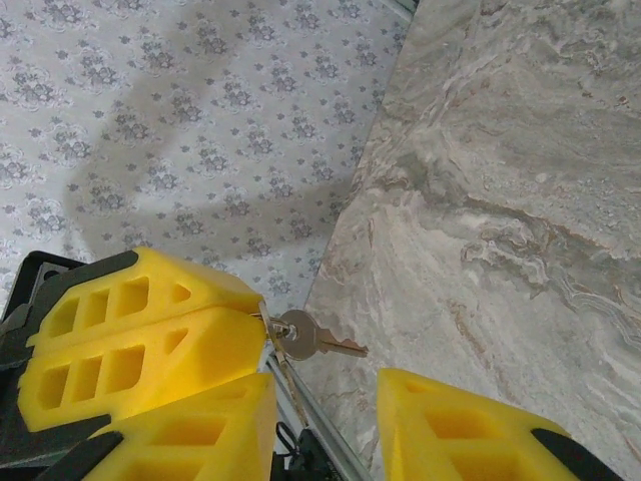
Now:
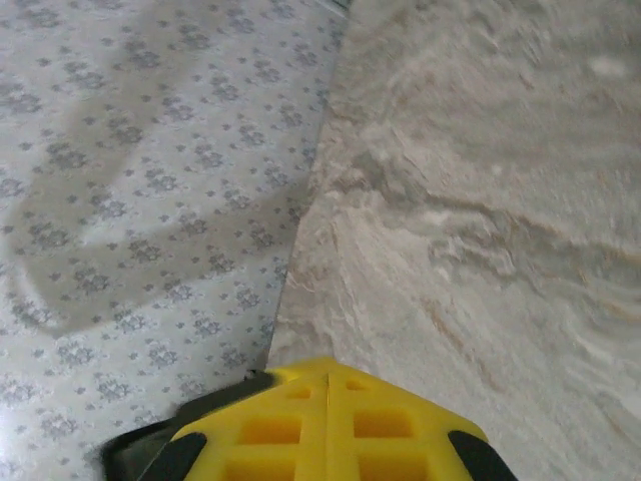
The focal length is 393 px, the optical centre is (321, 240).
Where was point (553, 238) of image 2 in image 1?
[592, 251]
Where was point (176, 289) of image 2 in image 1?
[213, 265]
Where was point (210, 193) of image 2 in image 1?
[257, 178]
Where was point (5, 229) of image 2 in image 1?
[71, 187]
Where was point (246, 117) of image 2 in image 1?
[301, 109]
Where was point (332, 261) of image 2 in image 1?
[364, 256]
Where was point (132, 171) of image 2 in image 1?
[188, 148]
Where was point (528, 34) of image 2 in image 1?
[593, 42]
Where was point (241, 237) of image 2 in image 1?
[281, 225]
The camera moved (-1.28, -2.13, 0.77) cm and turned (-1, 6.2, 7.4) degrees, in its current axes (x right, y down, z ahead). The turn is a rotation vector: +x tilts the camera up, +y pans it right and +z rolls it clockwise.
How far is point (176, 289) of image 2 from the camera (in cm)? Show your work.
Match in image 1: (213, 265)
Lens distortion: small
Without the rotation = (213, 265) rotated by (1, -6.2, -7.4) degrees = (170, 276)
Shift in y = 276 - 289 = -13 px
Pixels from centre = 276 - 240 = 36 px
Depth = (focal length · move down - pixels from centre · move ahead) / shift = (393 · (-2.13) - 36 · 0.77) / (-13) = (-837.09 - 27.72) / (-13) = -864.81 / (-13) = 66.5 cm
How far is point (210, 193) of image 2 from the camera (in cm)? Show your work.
Match in image 1: (257, 178)
Lens distortion: small
Without the rotation = (257, 178) rotated by (1, -6.2, -7.4) degrees = (204, 181)
Shift in y = 181 - 193 = -12 px
Pixels from centre = 181 - 240 = -59 px
Depth = (focal length · move down - pixels from centre · move ahead) / shift = (393 · (-2.13) - (-59) · 0.77) / (-12) = (-837.09 - (-45.43)) / (-12) = -791.66 / (-12) = 66.0 cm
